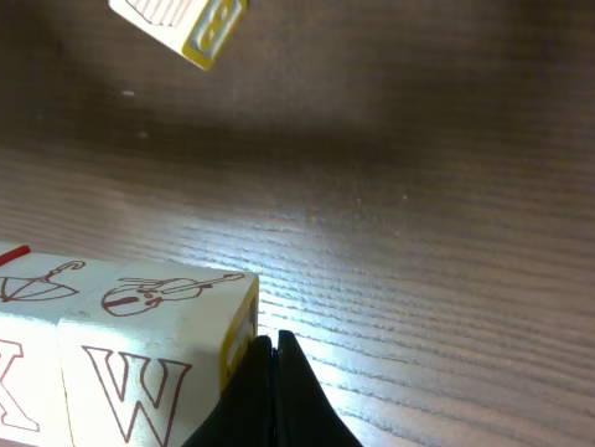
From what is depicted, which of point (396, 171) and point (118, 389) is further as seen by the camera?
point (396, 171)

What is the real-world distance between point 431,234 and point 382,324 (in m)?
0.040

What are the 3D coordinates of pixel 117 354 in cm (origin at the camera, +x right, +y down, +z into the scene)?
(-3.6, 2.6, 7.6)

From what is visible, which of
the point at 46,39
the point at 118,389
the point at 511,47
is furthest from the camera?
the point at 46,39

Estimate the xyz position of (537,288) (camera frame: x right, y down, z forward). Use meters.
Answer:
(0.085, 0.023, 0.152)

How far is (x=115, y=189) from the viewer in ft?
0.551

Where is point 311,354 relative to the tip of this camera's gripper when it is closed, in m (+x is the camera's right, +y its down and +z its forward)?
(0.015, 0.019, 0.072)

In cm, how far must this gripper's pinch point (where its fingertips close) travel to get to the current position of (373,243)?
7.8

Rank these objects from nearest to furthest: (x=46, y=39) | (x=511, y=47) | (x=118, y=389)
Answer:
1. (x=118, y=389)
2. (x=511, y=47)
3. (x=46, y=39)

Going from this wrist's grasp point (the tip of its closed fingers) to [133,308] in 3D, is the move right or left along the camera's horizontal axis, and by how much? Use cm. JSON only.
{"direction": "left", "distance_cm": 2.6}

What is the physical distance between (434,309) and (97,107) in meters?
0.160

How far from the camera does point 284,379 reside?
71mm

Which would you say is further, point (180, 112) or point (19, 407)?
point (180, 112)

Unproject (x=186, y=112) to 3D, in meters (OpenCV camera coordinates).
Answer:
(-0.045, -0.045, 0.159)

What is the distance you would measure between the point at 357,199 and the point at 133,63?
10.7 centimetres

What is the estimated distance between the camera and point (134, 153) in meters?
0.165

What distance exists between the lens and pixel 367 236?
157mm

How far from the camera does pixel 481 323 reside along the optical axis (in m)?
0.156

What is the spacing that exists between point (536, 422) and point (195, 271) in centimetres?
14.2

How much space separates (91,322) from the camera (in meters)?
0.078

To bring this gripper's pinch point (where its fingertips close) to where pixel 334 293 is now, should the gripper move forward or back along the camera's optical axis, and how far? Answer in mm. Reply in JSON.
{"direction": "forward", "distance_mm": 67}

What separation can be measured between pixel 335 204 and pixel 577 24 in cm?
9.7

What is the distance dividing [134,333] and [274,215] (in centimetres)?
9.1

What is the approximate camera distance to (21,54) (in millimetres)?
165

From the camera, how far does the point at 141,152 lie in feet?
0.538

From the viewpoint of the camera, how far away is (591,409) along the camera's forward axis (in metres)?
0.155

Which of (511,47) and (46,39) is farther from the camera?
(46,39)
